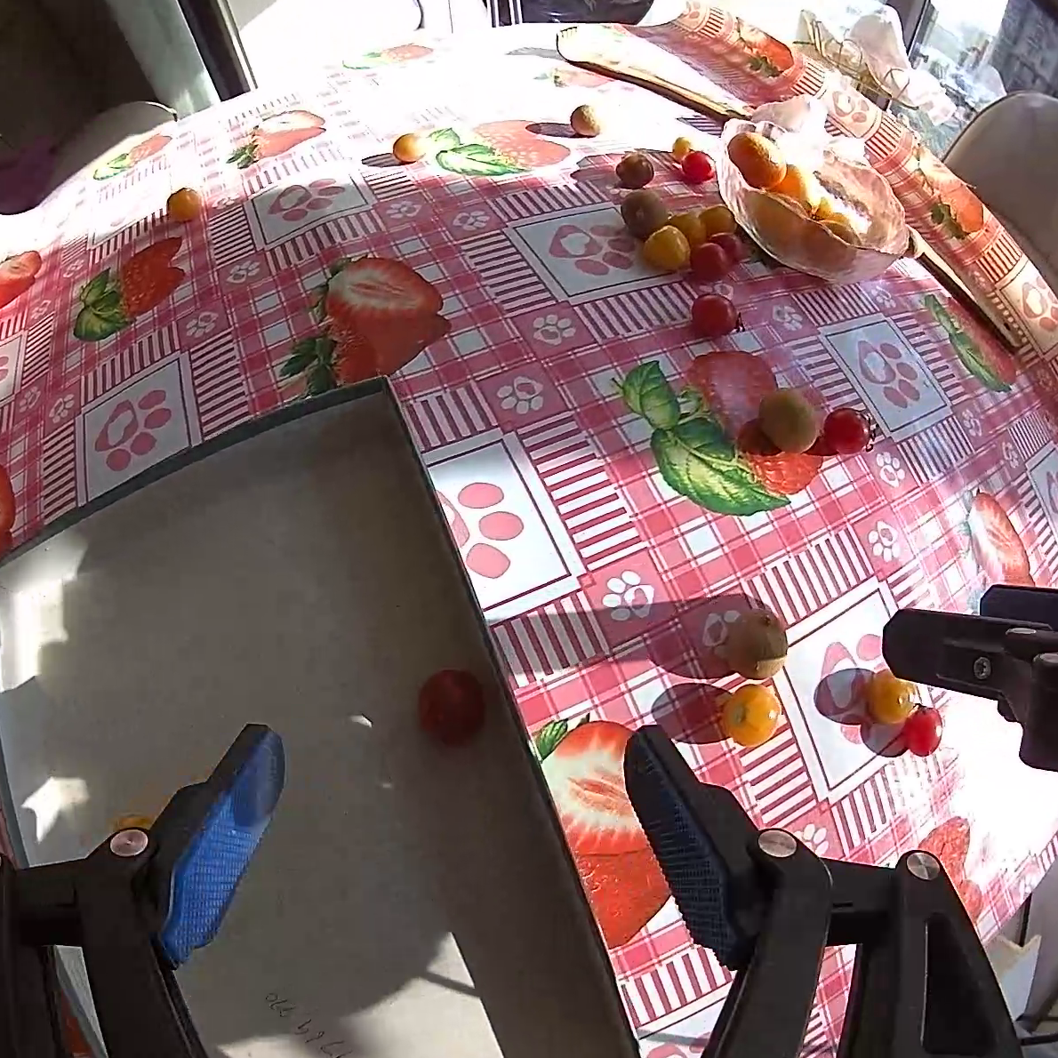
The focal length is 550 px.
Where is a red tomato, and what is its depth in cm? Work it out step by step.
Pixel: (449, 706)
Opposite edges: (451, 669), (451, 746)
Size in the image = 746 − 669 = 77 px
Actual size ≈ 2.5 cm
Distance from the camera = focal length × actual size / size in the image = 550 × 2.5 / 77 = 17.9 cm
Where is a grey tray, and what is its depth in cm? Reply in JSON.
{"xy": [304, 530], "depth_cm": 21.2}
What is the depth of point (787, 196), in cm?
20.8
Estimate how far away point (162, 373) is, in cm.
24.7
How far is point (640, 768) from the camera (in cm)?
10.6
